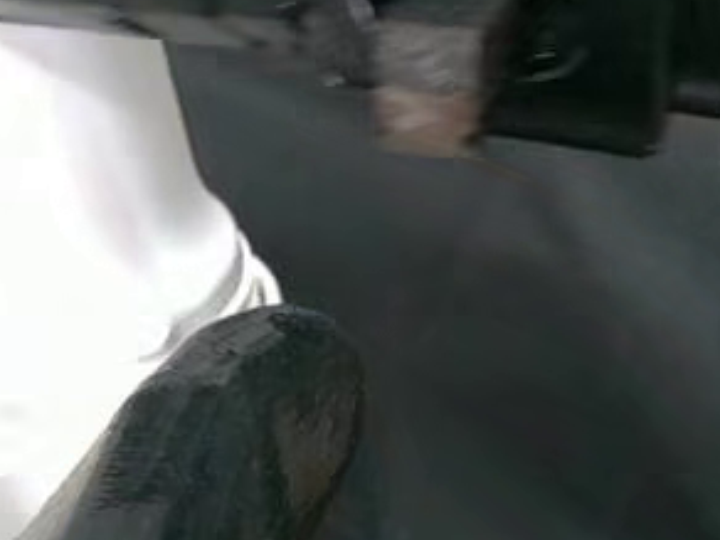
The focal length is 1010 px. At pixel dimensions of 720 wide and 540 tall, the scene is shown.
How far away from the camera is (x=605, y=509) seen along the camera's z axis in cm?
20.1

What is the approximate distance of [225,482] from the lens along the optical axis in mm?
68

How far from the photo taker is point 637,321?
23.9 centimetres

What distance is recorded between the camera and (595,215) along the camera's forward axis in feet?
0.877

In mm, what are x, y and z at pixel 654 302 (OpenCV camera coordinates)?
(73, 8, 244)

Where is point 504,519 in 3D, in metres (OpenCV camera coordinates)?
(0.029, 0.050, 0.201)

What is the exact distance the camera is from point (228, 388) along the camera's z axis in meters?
0.077

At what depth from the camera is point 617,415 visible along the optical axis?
219mm

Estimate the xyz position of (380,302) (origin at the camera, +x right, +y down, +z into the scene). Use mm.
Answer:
(6, 8, 248)

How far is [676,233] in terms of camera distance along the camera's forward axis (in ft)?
0.858

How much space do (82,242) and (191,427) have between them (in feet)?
0.326

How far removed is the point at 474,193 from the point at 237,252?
111 millimetres

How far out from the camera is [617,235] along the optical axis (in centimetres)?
26.2

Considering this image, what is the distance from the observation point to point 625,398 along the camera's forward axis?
0.729 feet

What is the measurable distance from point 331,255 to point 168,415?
18.9 centimetres
